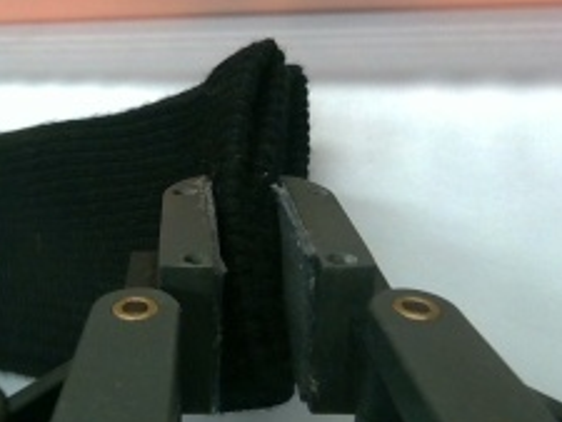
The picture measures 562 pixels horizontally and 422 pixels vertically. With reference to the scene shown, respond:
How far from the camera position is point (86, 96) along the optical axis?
0.563 feet

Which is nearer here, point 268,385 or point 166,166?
point 268,385

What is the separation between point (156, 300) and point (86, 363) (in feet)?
0.046

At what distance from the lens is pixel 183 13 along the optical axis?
0.600ft

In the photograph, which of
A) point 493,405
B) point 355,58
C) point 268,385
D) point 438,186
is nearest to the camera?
point 493,405

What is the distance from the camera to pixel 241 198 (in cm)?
10.0

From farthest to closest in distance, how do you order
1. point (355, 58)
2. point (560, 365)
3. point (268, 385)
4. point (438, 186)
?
1. point (355, 58)
2. point (438, 186)
3. point (560, 365)
4. point (268, 385)

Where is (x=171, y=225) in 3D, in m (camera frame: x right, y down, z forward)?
(-0.018, 0.002, 0.084)

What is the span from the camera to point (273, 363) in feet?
0.289

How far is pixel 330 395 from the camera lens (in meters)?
0.079

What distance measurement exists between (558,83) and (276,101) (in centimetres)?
8.0

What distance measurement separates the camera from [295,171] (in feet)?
0.395

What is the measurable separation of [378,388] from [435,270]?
0.060m

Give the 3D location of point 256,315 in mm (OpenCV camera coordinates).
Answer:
(-4, 17, 90)

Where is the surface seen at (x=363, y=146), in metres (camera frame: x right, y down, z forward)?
(0.021, -0.017, 0.148)

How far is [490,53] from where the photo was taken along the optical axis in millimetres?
160

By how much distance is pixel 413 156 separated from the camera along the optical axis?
0.145m

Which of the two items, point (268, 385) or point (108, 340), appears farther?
point (268, 385)

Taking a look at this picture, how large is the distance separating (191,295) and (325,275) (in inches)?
0.73

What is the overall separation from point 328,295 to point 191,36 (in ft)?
0.432

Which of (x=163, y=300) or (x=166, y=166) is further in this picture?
(x=166, y=166)

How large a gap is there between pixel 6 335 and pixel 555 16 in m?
0.168

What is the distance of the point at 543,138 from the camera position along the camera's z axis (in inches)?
5.62
